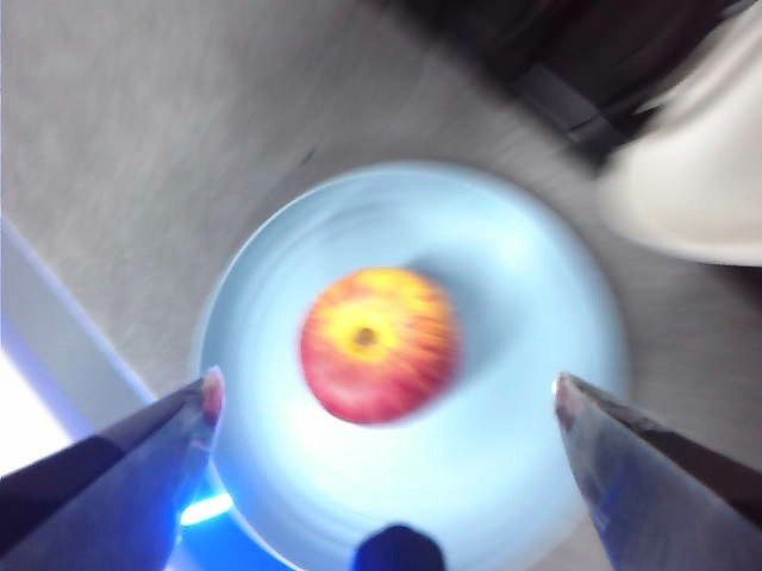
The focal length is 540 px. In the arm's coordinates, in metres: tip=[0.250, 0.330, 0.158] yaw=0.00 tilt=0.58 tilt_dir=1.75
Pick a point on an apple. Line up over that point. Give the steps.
Apple: pixel (379, 343)
Where the gripper would land: (410, 389)
Gap right in the picture ≈ -0.012 m
Gap up in the picture ≈ 0.017 m
Picture right, in the arm's axes = (cos(yaw), sin(yaw)) = (cos(0.00), sin(0.00)) = (1.000, 0.000)
Picture up, in the arm's axes = (-sin(yaw), cos(yaw)) = (0.000, 1.000)
Move = gap right × picture right + gap up × picture up = -0.012 × (1.000, 0.000) + 0.017 × (0.000, 1.000) = (-0.012, 0.017) m
Target = tip + move = (0.250, 0.330) + (-0.012, 0.017) = (0.238, 0.347) m
Distance to move = √((-0.012)² + 0.017²) = 0.021 m
Lined up already (within 0.02 m)? 0.021 ≥ 0.02, so no
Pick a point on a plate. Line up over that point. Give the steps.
Plate: pixel (524, 299)
Where the gripper would land: (410, 389)
Gap right in the picture ≈ 0.052 m
Gap up in the picture ≈ 0.045 m
Picture right, in the arm's axes = (cos(yaw), sin(yaw)) = (cos(0.00), sin(0.00)) = (1.000, 0.000)
Picture up, in the arm's axes = (-sin(yaw), cos(yaw)) = (0.000, 1.000)
Move = gap right × picture right + gap up × picture up = 0.052 × (1.000, 0.000) + 0.045 × (0.000, 1.000) = (0.052, 0.045) m
Target = tip + move = (0.250, 0.330) + (0.052, 0.045) = (0.302, 0.375) m
Distance to move = √(0.052² + 0.045²) = 0.069 m
Lined up already (within 0.02 m)? 0.069 ≥ 0.02, so no
